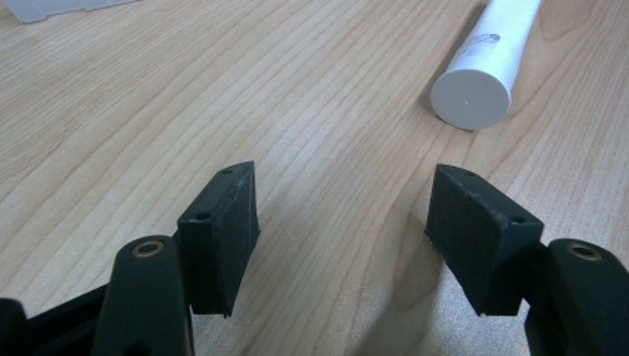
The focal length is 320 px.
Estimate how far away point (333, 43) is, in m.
0.152
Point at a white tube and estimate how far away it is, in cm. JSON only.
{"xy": [471, 94], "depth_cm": 11.4}
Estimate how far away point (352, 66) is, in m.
0.145
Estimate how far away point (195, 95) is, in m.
0.135
